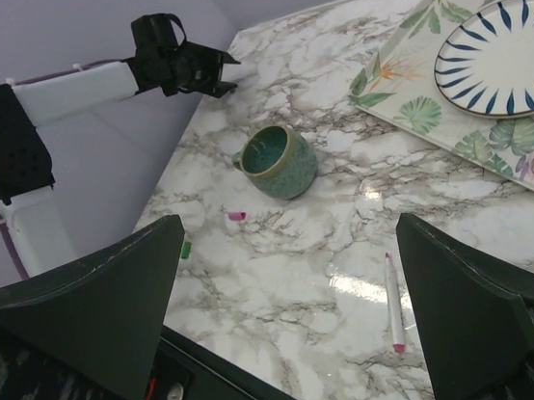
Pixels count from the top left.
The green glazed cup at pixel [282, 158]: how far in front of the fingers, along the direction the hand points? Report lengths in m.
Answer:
0.277m.
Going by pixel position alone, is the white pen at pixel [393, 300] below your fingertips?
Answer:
Yes.
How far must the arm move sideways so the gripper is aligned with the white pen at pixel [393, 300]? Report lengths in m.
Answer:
0.110m to the right.
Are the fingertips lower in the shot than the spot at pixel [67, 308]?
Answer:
No.
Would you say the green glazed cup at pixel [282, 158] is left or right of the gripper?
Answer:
Left.
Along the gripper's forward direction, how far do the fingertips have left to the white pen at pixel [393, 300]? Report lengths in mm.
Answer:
86mm.
